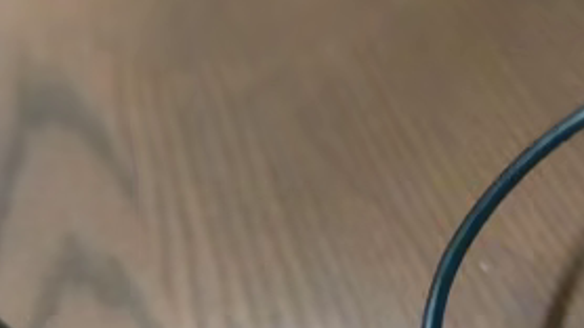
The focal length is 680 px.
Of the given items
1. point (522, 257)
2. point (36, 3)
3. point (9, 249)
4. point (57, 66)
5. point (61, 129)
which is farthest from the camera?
point (36, 3)

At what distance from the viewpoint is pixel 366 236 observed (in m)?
0.22

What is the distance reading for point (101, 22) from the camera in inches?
12.78

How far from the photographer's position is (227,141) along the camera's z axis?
262mm

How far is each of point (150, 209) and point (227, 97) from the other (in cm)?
5.4

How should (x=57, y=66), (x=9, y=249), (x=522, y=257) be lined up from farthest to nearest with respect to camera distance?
(x=57, y=66) > (x=9, y=249) > (x=522, y=257)

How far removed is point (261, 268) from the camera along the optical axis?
0.754 feet

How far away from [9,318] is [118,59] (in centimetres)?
12.2

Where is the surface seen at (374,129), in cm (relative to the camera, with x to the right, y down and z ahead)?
(2.9, -1.2, 24.3)

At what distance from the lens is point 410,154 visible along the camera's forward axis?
0.766 ft

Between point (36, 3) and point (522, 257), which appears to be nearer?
point (522, 257)

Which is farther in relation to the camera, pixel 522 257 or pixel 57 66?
pixel 57 66

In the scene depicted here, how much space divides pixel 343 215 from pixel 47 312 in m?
0.12

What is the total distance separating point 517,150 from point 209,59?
13.2 cm

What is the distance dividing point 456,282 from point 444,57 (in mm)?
85

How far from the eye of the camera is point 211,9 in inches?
11.93

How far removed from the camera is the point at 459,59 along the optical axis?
246mm

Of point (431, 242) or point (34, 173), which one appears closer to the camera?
point (431, 242)

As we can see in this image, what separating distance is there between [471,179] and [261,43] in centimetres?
10.8

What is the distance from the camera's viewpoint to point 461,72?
0.24 metres

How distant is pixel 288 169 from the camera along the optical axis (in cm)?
24.7

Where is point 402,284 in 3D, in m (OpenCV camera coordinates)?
(0.034, 0.037, 0.212)

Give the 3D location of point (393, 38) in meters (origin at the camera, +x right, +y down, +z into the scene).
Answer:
(0.038, -0.048, 0.261)
